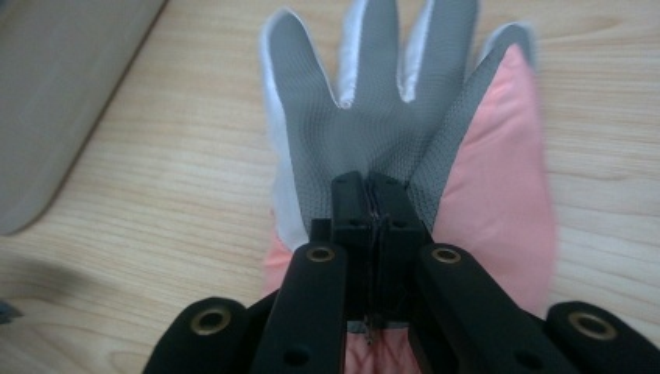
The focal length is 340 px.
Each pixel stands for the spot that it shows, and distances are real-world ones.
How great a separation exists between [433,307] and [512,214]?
8.9cm

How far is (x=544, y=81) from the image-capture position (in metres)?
0.17

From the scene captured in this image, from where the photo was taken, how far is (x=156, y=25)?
25.4 centimetres

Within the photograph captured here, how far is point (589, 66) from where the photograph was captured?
0.17 metres

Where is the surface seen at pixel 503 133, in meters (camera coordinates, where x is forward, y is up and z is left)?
(0.152, 0.024, -0.079)

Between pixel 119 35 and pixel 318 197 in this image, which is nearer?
pixel 318 197

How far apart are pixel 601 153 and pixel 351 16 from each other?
15.0cm

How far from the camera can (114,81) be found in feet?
0.74

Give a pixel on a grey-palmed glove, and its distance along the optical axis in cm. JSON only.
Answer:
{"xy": [389, 117], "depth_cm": 16.8}

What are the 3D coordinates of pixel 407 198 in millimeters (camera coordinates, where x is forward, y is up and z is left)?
(93, -3, -21)

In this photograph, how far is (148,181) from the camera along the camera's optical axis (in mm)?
195

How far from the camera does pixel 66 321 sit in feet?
0.55

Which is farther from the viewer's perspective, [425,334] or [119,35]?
[119,35]

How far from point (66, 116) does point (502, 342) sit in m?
0.24

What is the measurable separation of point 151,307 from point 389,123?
146 mm

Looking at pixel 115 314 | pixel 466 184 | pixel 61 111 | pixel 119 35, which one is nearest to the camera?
pixel 466 184

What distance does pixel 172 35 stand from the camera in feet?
0.81

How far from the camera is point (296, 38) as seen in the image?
18.7 cm
